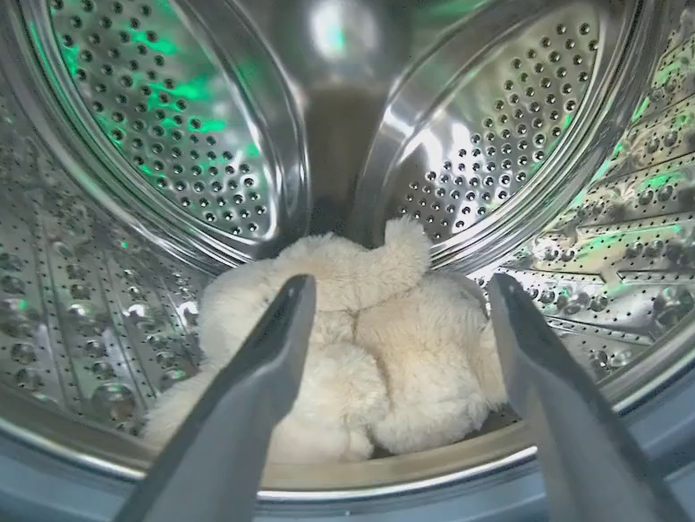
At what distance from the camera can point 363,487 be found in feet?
0.650

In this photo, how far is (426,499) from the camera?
0.189 m

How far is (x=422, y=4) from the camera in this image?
336 mm

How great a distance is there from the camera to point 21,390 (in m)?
0.179

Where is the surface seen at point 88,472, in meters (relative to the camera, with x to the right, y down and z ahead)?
(-0.097, 0.079, 0.176)

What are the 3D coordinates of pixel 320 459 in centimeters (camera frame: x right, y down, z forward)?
(-1.3, 9.7, 21.8)

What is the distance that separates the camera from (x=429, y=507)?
0.607 feet

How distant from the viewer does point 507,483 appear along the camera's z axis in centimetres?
17.9

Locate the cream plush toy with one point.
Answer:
(361, 353)

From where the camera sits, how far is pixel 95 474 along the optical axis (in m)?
0.176

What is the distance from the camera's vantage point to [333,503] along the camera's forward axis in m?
0.194
